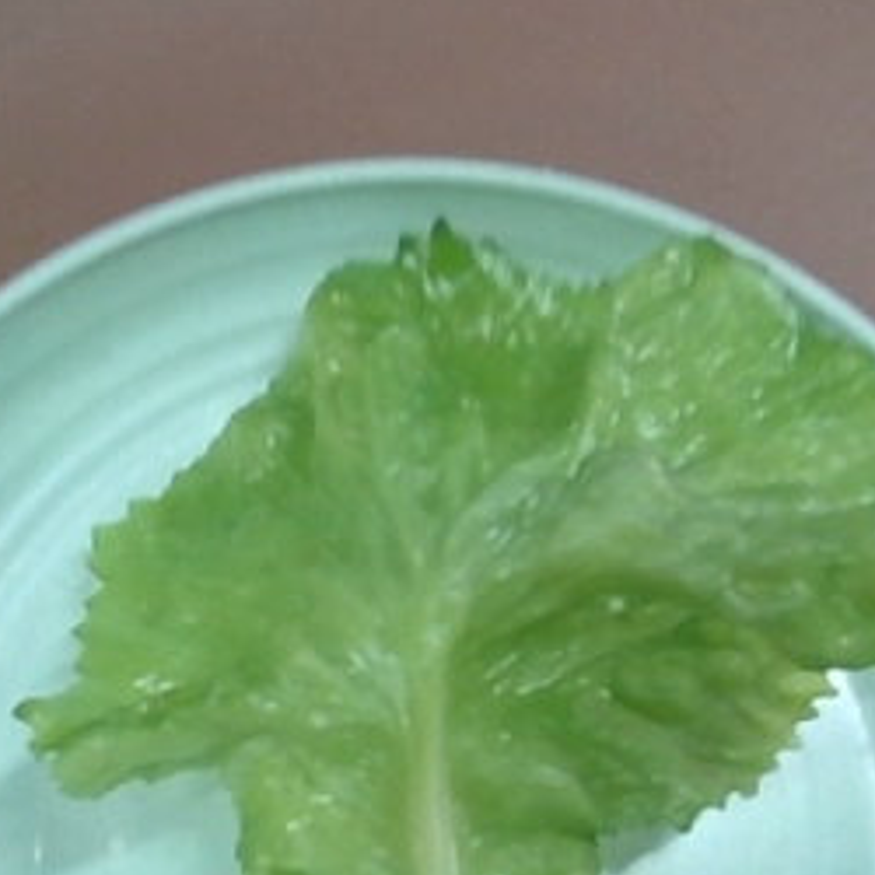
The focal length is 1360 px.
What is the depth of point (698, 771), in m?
0.203
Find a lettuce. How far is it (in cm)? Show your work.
Position in the image: (516, 582)
Edges: (218, 436), (737, 793)
Size in the image = √((737 − 218)² + (793 − 436)²) = 630 px
Physical size ≈ 9.8 cm
Depth = focal length × physical size / size in the image = 1360 × 9.8 / 630 = 21.2 cm
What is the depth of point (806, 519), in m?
0.203
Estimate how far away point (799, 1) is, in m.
0.275
